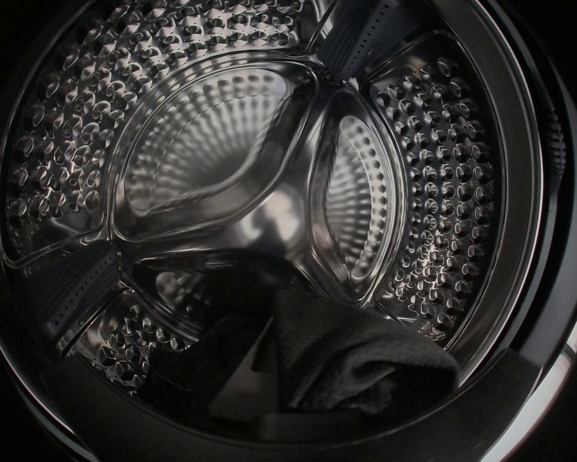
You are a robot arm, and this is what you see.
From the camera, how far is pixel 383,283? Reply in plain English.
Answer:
Roughly 0.27 m from the viewpoint.
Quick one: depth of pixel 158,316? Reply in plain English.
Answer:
Close to 0.19 m.
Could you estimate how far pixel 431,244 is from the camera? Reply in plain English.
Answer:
0.18 m or so.
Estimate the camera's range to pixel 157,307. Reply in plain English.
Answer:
0.19 m or so.
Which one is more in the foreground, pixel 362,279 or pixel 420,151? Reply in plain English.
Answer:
Pixel 420,151 is closer.
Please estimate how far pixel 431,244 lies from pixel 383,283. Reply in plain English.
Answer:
I'd say 0.12 m.
